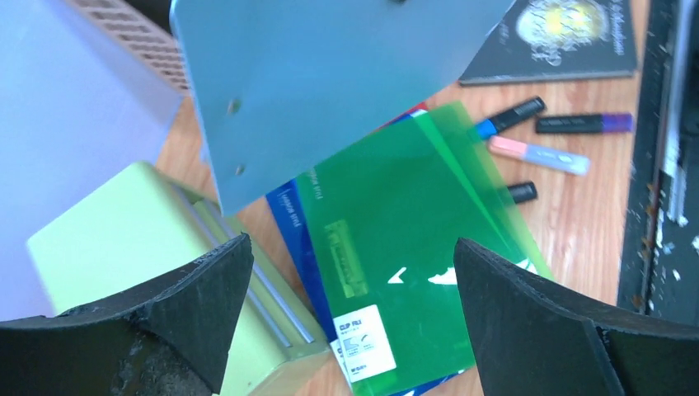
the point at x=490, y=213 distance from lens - 42.8 cm.
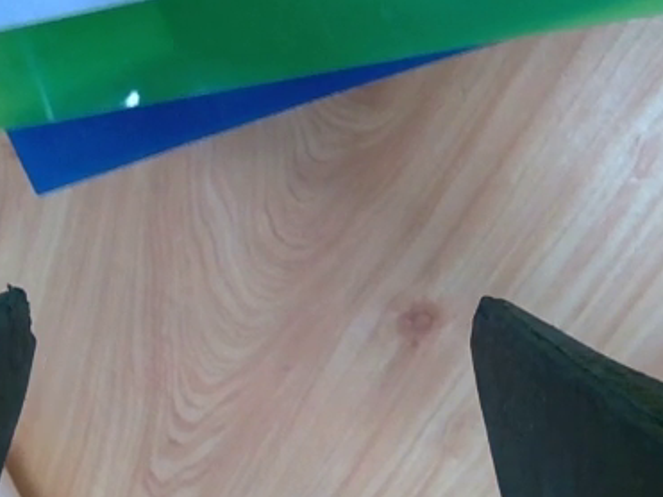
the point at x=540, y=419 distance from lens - 11.9 cm.
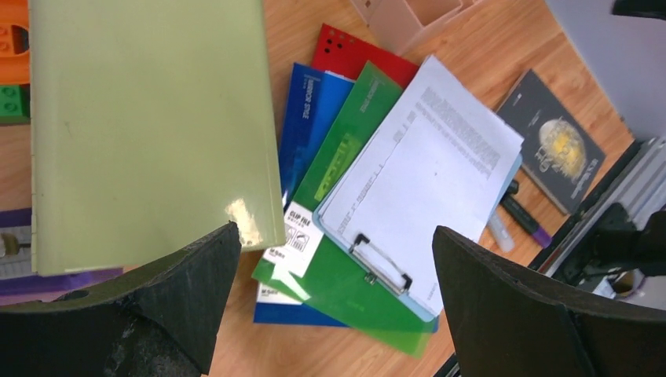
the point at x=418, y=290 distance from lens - 43.8 cm.
